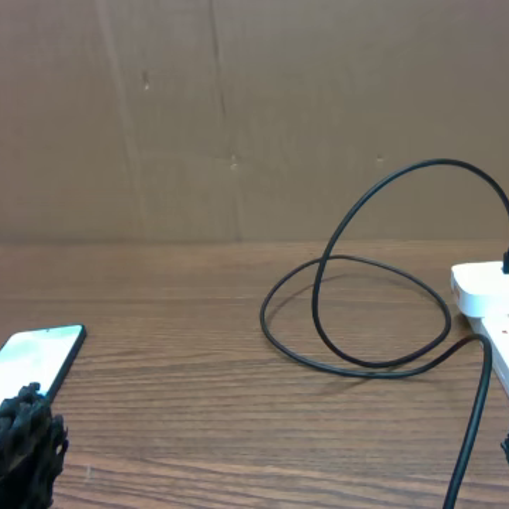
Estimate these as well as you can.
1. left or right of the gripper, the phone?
Left.
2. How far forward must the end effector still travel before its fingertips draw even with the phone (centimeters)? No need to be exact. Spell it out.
Twenty-seven centimetres.
